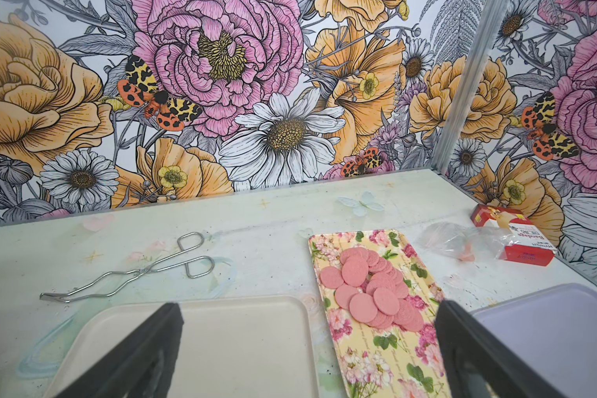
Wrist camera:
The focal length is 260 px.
Give the vertical distance between the gripper's pointing direction and the beige tray at pixel [245, 361] in the hand-mounted camera view.
1: down 11 in
2: up 11 in
Answer: 1
How far is the flowered tray at pixel [391, 366] from the end effector fingertips?
1: 9 in
2: 14 in
3: 20 in
4: 6 in
Answer: 2
Along the gripper's pointing direction, how far is the fingertip plane from the beige tray at pixel [245, 361]?
1: 2 in
2: 3 in
3: 6 in
Answer: 3
